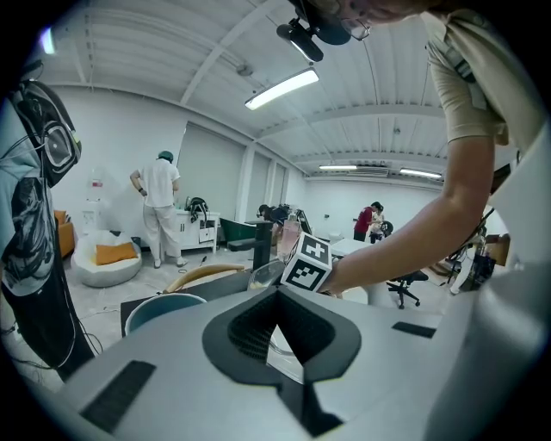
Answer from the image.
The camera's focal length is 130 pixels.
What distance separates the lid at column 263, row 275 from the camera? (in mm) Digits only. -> 404
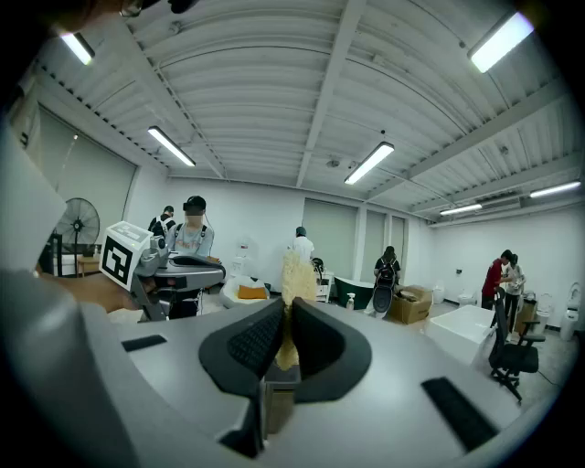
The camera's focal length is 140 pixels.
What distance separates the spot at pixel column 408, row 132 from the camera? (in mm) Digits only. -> 1283
